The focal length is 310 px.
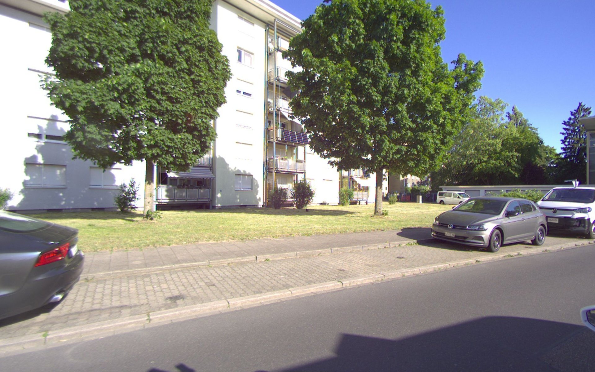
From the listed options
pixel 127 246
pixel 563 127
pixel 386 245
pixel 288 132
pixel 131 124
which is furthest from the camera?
pixel 563 127

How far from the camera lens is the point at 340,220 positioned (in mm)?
12913

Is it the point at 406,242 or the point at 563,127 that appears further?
the point at 563,127

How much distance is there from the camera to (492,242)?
8253 mm

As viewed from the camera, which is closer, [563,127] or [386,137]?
[386,137]

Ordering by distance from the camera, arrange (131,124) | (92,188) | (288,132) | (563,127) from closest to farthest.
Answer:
(131,124)
(92,188)
(288,132)
(563,127)

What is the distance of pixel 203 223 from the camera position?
11.8 m

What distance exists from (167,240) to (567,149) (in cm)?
9172

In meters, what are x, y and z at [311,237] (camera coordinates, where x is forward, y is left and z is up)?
(8.97, -0.36, -1.41)

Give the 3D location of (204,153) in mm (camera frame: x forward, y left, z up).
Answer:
(13538, 4203, 1467)

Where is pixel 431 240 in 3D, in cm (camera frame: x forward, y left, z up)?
(954, -413, -157)

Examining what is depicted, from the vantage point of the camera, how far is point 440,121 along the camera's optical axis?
13077 millimetres

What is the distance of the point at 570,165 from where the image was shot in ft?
242

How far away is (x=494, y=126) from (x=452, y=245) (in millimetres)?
51776

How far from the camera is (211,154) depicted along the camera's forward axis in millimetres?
25923

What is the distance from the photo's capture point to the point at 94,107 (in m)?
9.41

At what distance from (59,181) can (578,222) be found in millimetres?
27058

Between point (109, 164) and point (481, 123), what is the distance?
189 feet

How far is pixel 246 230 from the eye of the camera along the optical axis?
375 inches

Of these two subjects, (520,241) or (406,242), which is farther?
(520,241)

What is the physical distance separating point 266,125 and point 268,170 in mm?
4208

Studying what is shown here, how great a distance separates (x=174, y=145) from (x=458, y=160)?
56.9m

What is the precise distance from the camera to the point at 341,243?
27.3 ft
